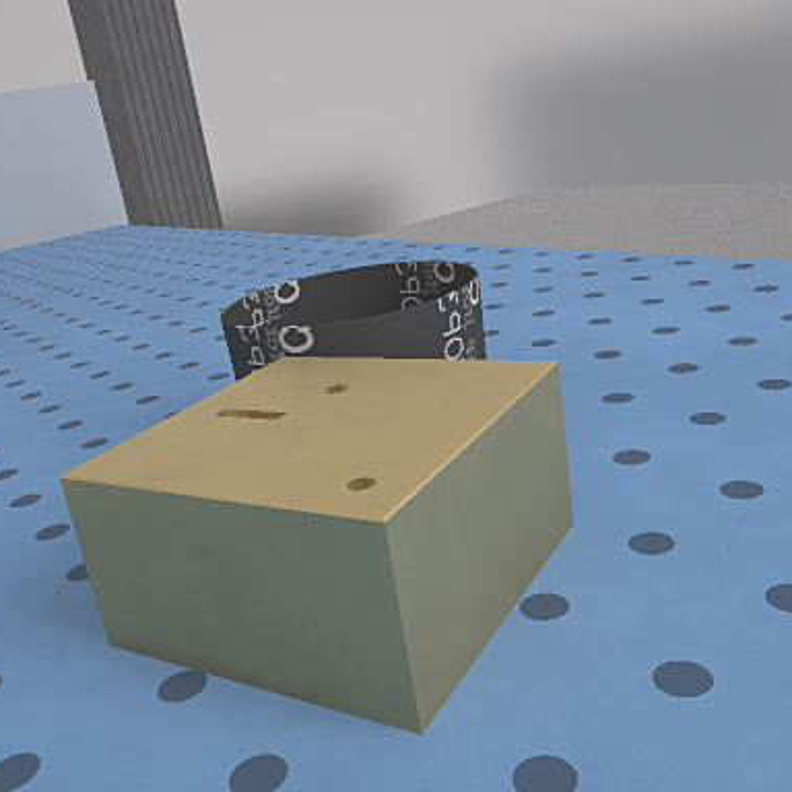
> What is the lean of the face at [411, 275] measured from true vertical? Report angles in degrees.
1
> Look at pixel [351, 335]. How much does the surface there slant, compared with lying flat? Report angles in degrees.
89
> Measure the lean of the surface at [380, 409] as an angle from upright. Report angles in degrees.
90
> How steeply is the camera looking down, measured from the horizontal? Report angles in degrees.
19
